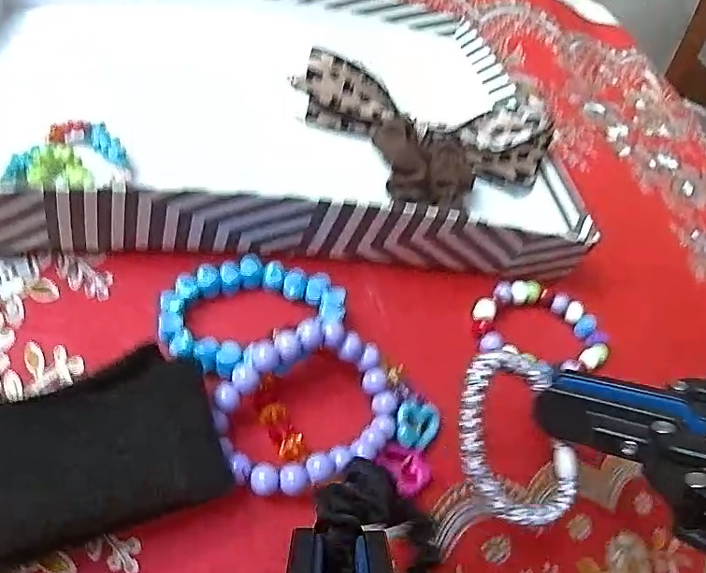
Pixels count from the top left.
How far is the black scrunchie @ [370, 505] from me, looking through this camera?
0.129m

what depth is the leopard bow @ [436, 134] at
0.307m

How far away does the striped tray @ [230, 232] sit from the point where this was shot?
0.221m

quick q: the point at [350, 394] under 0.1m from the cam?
no

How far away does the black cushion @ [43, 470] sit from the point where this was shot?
0.134m

